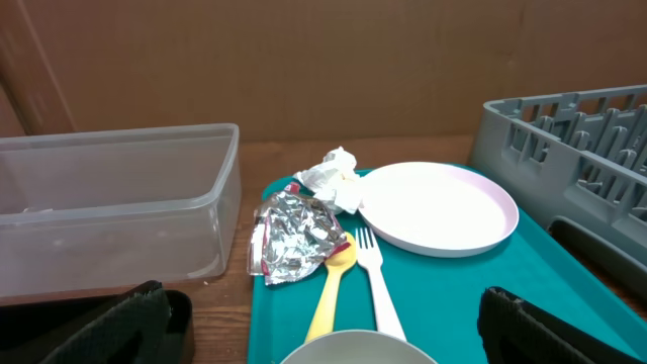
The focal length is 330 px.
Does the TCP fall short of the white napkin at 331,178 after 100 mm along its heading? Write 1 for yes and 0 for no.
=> 1
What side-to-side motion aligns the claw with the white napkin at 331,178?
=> 7 mm to the right
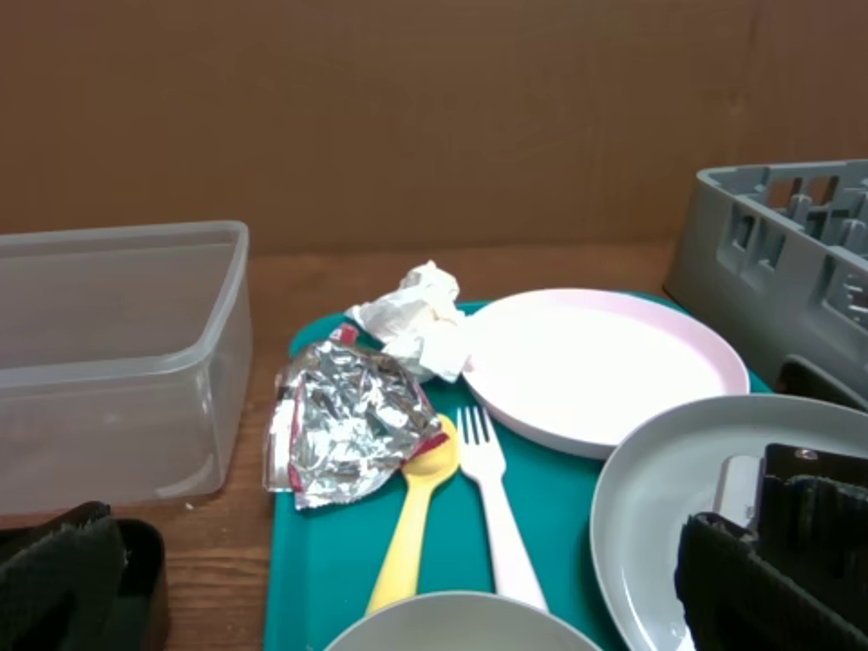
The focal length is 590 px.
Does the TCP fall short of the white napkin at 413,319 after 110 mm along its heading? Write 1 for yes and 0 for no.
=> 1
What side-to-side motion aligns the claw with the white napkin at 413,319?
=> 7 mm to the right
